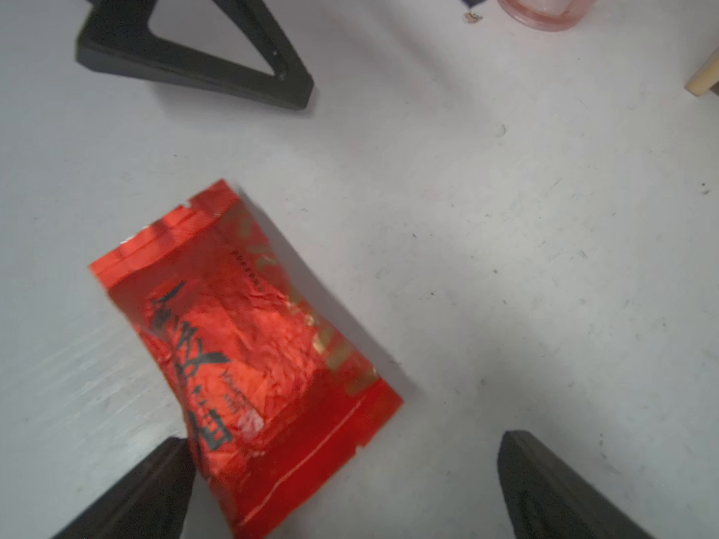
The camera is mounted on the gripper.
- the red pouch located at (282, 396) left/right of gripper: left
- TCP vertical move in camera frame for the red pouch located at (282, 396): up
